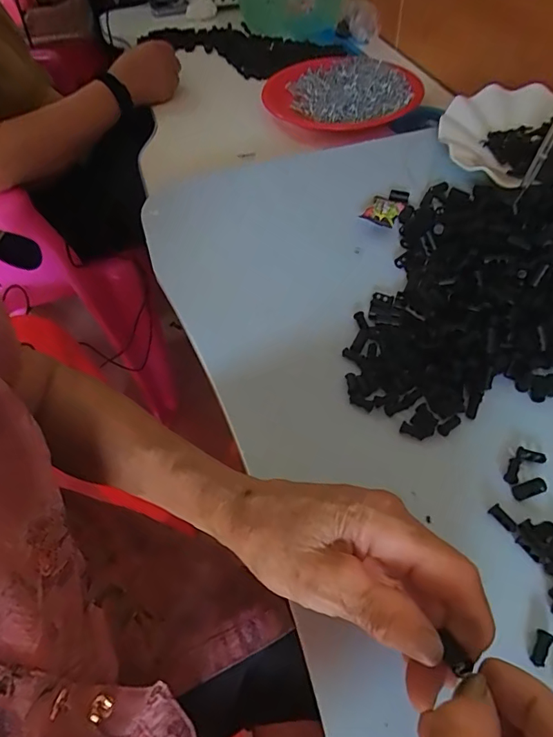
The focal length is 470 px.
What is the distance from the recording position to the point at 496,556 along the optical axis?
0.264 meters

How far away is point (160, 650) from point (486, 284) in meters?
0.376

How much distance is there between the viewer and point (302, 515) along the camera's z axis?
214mm

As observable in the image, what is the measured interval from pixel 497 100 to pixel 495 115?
0.57 inches

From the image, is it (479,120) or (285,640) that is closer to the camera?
(285,640)

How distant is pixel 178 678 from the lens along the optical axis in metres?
0.367

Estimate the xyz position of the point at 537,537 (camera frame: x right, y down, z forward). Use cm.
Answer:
(14.7, 9.5, 26.6)

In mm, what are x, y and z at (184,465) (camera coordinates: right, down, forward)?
(-52, 55, 267)

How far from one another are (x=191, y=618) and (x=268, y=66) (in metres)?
0.893

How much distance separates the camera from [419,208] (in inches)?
17.37

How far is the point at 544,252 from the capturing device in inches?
13.70

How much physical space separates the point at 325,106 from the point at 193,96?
37.4 centimetres

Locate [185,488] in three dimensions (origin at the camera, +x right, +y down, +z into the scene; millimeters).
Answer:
(-51, 67, 264)

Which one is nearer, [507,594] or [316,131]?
[507,594]

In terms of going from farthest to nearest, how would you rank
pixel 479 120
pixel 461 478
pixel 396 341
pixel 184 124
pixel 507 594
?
pixel 184 124
pixel 479 120
pixel 396 341
pixel 461 478
pixel 507 594

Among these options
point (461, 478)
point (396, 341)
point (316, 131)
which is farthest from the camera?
point (316, 131)

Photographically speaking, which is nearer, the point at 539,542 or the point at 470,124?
the point at 539,542

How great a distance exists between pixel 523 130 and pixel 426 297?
263 millimetres

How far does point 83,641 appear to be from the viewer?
0.280m

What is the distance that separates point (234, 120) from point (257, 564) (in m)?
0.840

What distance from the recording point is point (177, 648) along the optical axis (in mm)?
379

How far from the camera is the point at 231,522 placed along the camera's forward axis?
0.744 feet

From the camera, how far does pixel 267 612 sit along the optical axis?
1.519 ft
